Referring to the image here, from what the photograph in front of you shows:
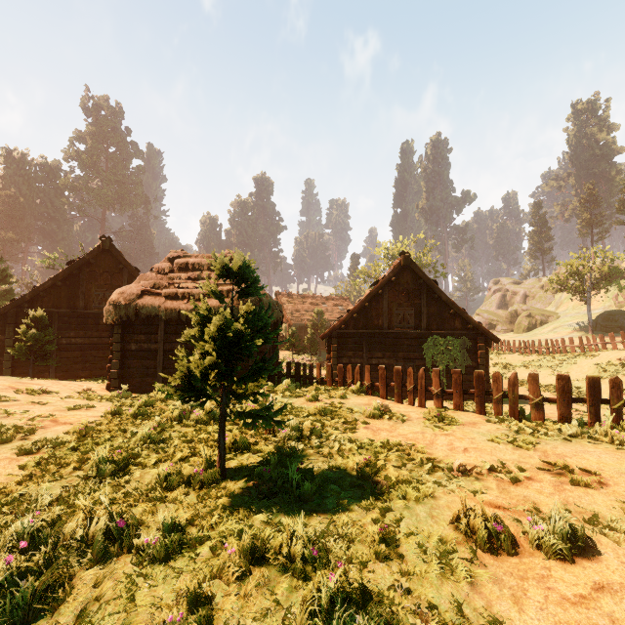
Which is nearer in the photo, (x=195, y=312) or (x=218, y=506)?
(x=218, y=506)

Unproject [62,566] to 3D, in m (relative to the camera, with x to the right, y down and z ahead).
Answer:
(-2.39, 2.44, 3.00)

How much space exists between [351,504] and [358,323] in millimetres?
13861

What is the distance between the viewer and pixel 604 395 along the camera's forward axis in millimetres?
17406

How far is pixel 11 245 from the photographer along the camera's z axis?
55.7m

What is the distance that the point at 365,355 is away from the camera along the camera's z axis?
1727cm

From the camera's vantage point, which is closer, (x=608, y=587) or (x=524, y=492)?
(x=608, y=587)

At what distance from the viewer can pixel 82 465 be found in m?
5.34

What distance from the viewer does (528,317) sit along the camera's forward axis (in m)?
50.5

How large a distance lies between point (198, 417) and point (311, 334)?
80.0 ft

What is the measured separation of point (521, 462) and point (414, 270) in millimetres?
12484

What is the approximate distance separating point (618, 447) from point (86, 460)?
32.6ft

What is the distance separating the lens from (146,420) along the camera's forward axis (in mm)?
7707

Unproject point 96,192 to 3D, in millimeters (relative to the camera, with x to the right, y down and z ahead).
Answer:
(-47112, -26055, 68062)

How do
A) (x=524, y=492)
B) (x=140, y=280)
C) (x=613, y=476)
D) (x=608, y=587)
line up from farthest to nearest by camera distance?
(x=140, y=280) → (x=613, y=476) → (x=524, y=492) → (x=608, y=587)

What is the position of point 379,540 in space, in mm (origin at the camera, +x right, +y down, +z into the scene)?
(741, 2525, 3461)

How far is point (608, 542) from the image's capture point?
142 inches

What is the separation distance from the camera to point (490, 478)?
16.8ft

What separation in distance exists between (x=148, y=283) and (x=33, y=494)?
10486 millimetres

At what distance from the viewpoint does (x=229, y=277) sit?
5055 millimetres

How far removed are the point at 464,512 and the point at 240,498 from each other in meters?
2.93

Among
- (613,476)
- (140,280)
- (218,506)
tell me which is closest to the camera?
(218,506)

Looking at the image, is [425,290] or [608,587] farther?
[425,290]
